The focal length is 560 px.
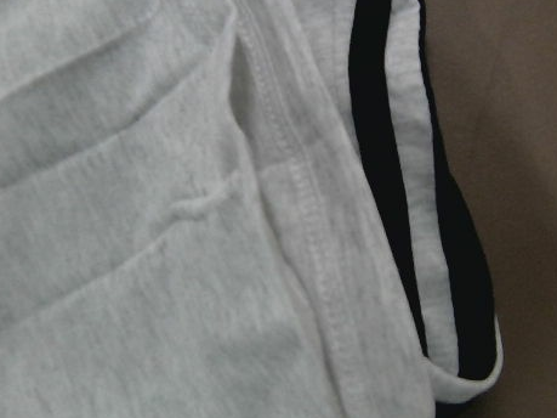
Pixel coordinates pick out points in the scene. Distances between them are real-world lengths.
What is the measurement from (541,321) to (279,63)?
11.6cm

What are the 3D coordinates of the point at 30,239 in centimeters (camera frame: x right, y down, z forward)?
(-8.1, 1.0, 19.1)

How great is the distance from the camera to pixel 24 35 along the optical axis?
192 mm

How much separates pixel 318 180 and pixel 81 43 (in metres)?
0.089

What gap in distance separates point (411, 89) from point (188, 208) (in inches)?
3.08

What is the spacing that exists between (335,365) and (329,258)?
3.1 centimetres

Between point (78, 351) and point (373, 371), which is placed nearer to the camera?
point (373, 371)

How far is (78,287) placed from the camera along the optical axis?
0.187 meters

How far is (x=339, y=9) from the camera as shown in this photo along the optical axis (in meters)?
0.177

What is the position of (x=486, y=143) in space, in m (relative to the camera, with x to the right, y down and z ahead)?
(0.066, -0.021, 0.174)

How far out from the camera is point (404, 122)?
169 mm

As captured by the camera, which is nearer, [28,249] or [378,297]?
[378,297]

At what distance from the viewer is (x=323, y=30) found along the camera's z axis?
0.178 meters

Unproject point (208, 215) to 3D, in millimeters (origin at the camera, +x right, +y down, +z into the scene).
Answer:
(-22, 2, 176)

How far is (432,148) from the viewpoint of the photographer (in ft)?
0.564

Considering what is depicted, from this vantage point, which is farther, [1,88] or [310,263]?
[1,88]

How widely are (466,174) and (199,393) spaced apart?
107mm

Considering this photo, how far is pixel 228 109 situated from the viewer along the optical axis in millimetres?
183

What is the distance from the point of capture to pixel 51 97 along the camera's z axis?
186mm

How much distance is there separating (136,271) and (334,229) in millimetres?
64

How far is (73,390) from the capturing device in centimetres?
18.6
